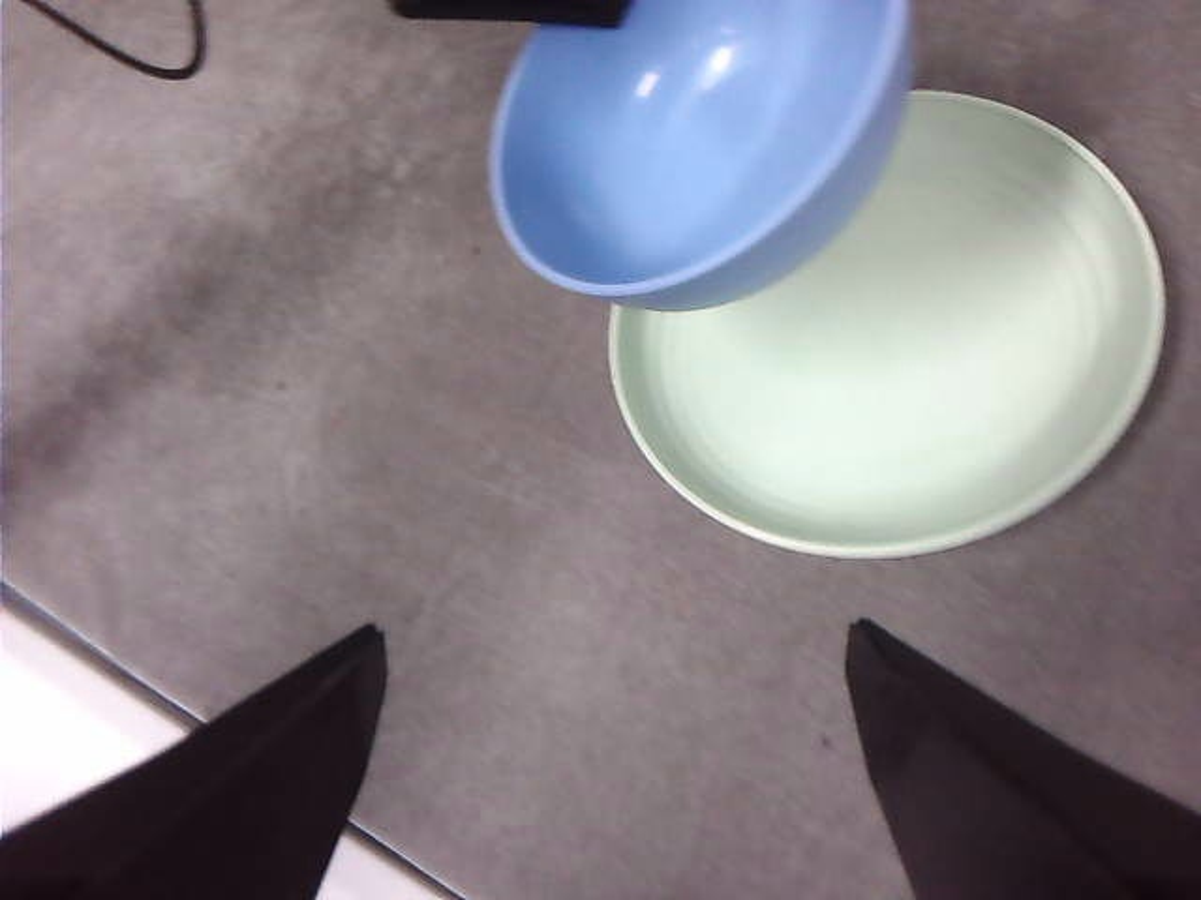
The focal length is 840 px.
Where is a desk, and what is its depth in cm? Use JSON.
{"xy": [282, 375], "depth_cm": 43.7}
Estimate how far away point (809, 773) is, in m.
0.29
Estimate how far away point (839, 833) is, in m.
0.28
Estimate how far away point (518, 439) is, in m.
0.38
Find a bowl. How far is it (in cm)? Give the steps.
Location: (685, 139)
Endpoints: (490, 154), (888, 154)
Size in the image = 888 − 490 = 398 px
Real size ≈ 13.2 cm
Depth = focal length × real size ÷ size in the image = 840 × 13.2 ÷ 398 = 27.9 cm
